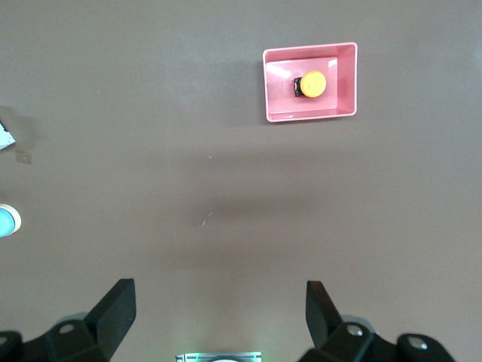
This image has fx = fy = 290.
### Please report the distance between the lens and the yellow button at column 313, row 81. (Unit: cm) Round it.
44

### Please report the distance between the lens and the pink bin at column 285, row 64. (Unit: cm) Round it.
51

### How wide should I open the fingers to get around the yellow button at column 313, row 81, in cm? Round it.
4

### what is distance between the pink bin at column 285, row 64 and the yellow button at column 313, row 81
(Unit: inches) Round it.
4

